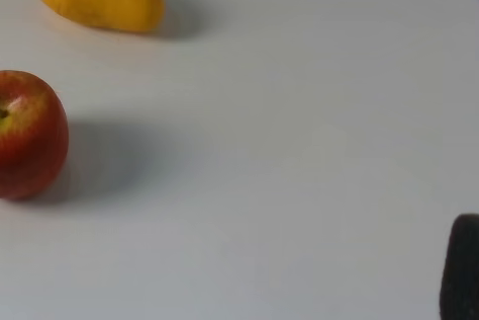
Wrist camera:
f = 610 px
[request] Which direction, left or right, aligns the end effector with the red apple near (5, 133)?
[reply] Hmm, left.
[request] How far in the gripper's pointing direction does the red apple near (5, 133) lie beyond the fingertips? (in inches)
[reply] Still 9 in.
